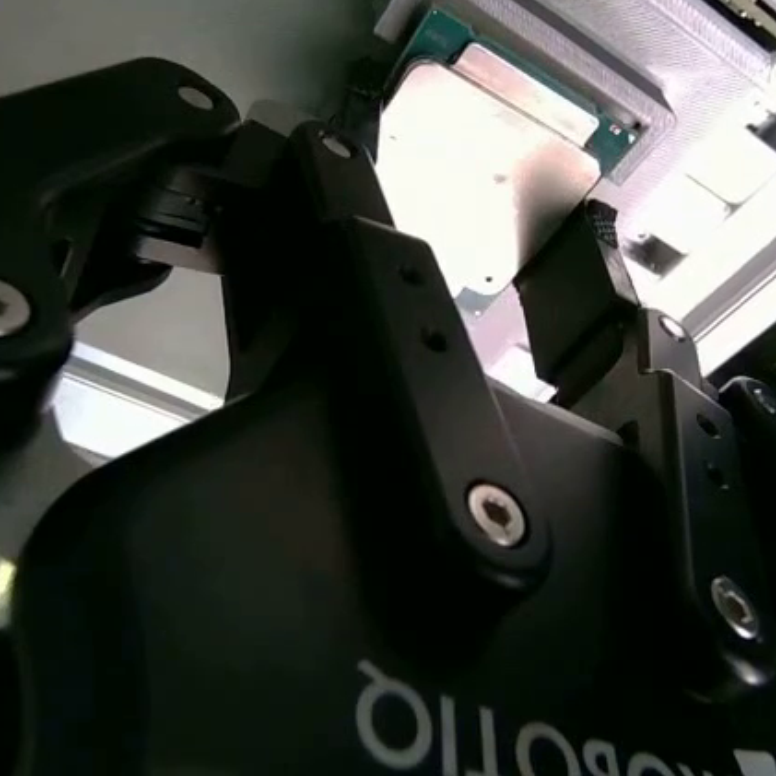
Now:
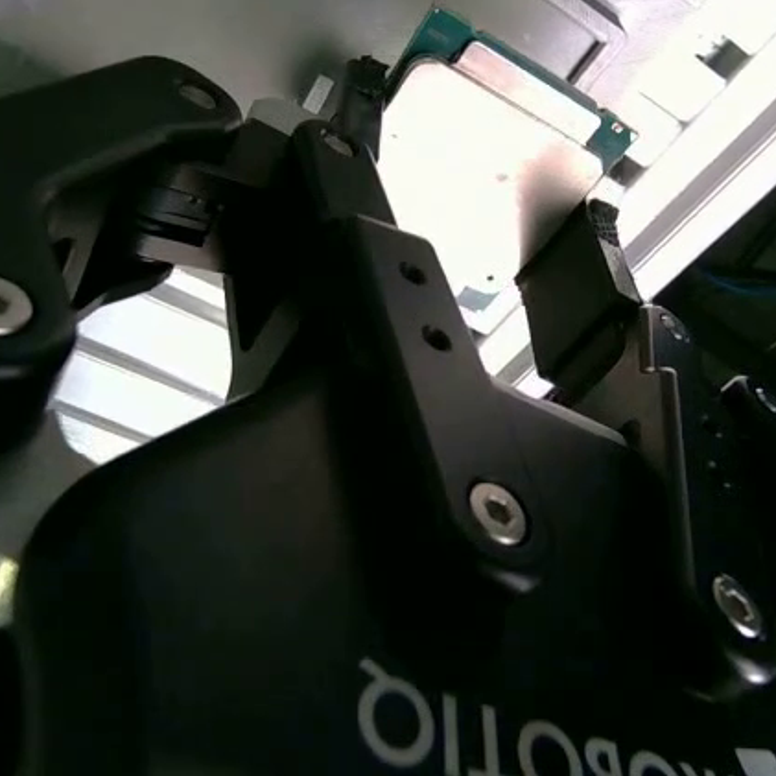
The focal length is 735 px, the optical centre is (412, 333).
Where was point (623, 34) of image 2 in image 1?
[669, 112]
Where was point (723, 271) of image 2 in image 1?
hidden
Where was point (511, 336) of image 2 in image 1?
hidden
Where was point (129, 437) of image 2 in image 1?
hidden
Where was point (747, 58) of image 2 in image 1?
out of view
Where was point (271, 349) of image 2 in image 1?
on the gripper
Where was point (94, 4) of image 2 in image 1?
[19, 73]
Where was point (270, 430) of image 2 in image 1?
on the gripper
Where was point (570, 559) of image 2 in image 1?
on the gripper
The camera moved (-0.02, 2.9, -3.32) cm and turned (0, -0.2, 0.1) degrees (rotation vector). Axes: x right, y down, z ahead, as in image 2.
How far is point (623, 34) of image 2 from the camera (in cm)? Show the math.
Same point in image 1: (669, 112)
Lens distortion: small
Corrected for the turn = (669, 112) rotated by (0, 0.2, -0.1) degrees = (671, 111)
Disparity in y = 111 - 34 = 77 px
Pixels from centre = 111 - 333 = -222 px
Depth = (focal length * move down - pixels from centre * move ahead) / disparity = (735 * 2.9 - (-222) * (-3.32)) / 77 = (2131.5 - 737.04) / 77 = 1394.46 / 77 = 18.1 cm
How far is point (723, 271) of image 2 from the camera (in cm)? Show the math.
Same point in image 1: hidden, so can't triangulate
Depth: about 116.6 cm
